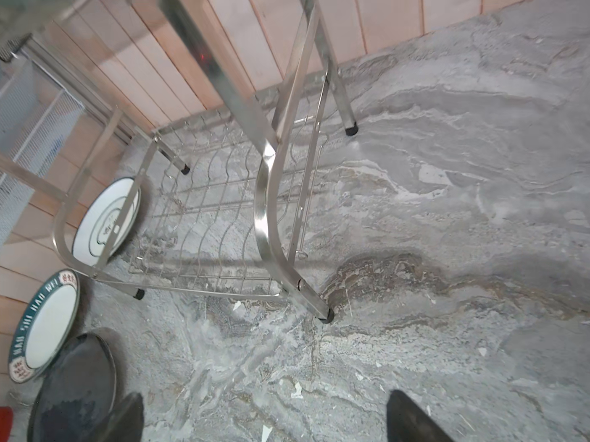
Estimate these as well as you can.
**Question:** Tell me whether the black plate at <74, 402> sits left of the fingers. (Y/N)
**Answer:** Y

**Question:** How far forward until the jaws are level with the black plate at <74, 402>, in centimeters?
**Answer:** 21.2

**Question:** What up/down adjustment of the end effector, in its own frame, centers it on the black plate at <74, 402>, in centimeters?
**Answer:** 28.7 down

